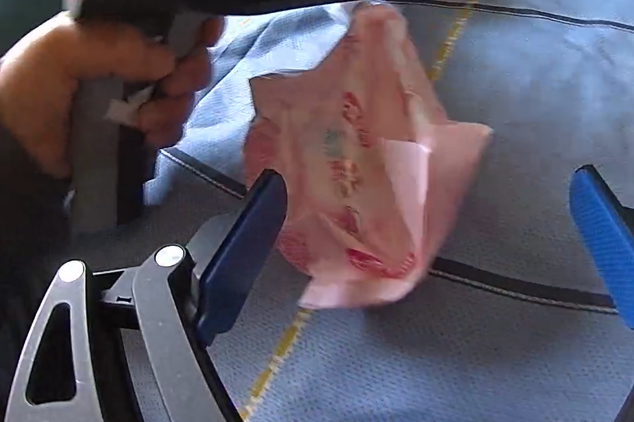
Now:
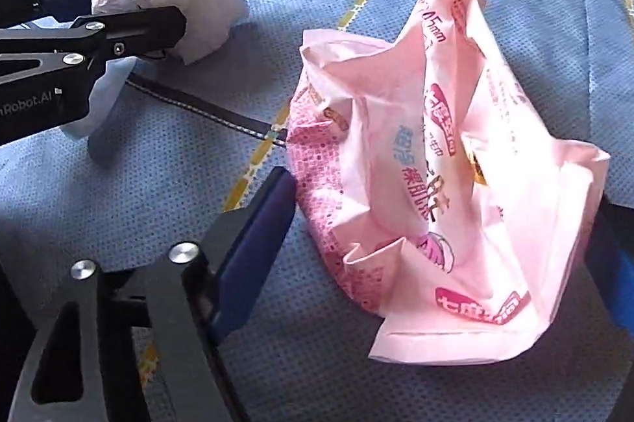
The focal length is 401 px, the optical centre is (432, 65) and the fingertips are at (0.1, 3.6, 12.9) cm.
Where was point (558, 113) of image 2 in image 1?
[630, 199]
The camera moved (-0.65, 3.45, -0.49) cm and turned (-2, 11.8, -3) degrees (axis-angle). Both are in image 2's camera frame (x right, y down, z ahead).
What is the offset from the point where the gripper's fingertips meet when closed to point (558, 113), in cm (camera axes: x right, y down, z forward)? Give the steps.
Match in image 1: (630, 199)
Lens distortion: too large to triangulate
Estimated depth ≈ 16.6 cm
Right of the camera ≈ 5.4 cm
Down from the camera ≈ 2.1 cm
Offset = (right, down, depth) - fingertips = (5.4, 2.1, 16.6) - (0.1, 3.6, 12.9) = (5.3, -1.5, 3.7) cm
Is that point where the fingertips would close? no
